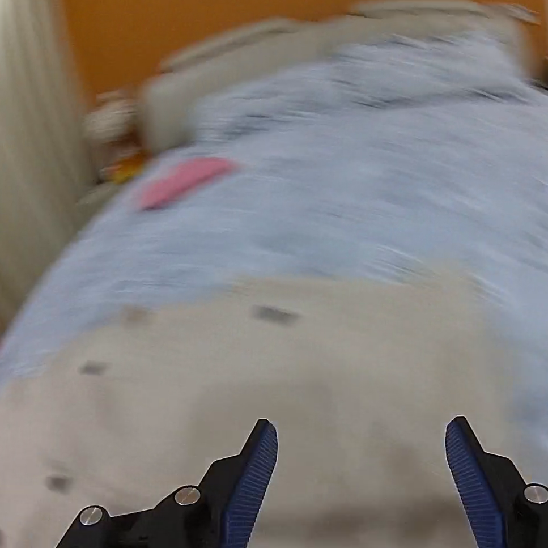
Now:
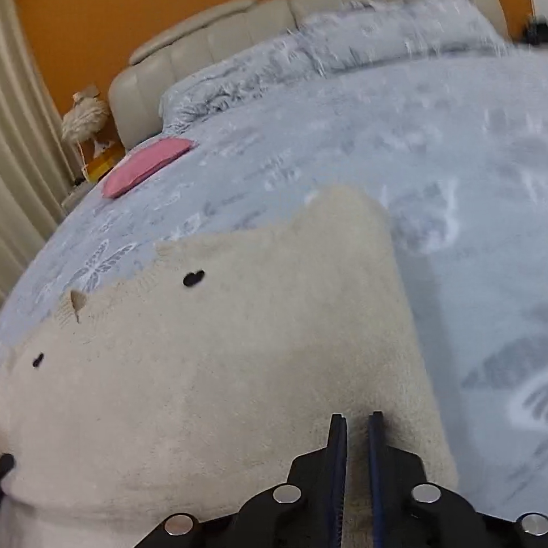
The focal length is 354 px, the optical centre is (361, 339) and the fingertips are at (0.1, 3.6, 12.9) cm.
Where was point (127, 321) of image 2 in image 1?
[206, 348]
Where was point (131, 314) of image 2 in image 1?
[209, 342]
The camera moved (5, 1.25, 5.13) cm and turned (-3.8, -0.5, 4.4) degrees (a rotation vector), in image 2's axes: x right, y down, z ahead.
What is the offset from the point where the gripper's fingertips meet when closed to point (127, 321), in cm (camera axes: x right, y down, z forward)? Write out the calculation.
Match in image 1: (206, 348)
Lens distortion: too large to triangulate
Depth by eye ≈ 24.0 cm
Right of the camera ≈ -18.9 cm
Down from the camera ≈ -1.5 cm
From the fingertips = (right, down, depth) − fingertips = (-18.9, -1.5, 24.0) − (0.1, 3.6, 12.9) = (-19.0, -5.1, 11.1) cm
Between the fingers? no
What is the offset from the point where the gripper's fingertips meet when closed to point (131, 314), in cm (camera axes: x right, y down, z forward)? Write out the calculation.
Match in image 1: (209, 342)
Lens distortion: too large to triangulate
Depth by eye ≈ 24.5 cm
Right of the camera ≈ -18.9 cm
Down from the camera ≈ -2.1 cm
From the fingertips = (right, down, depth) − fingertips = (-18.9, -2.1, 24.5) − (0.1, 3.6, 12.9) = (-19.0, -5.7, 11.6) cm
Between the fingers? no
